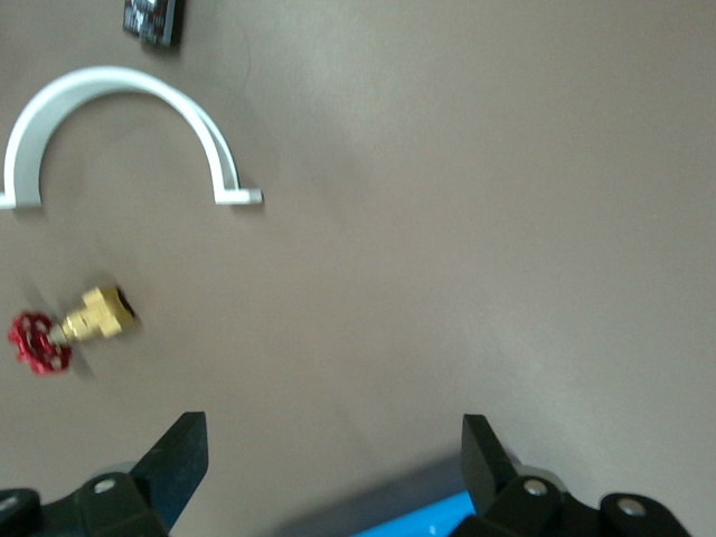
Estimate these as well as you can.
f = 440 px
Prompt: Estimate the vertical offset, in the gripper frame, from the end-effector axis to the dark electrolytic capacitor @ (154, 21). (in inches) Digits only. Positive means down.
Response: -8.5

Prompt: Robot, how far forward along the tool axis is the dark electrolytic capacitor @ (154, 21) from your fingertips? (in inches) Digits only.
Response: 5.4

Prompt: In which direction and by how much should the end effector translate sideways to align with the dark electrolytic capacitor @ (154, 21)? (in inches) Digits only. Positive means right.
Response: -5.0

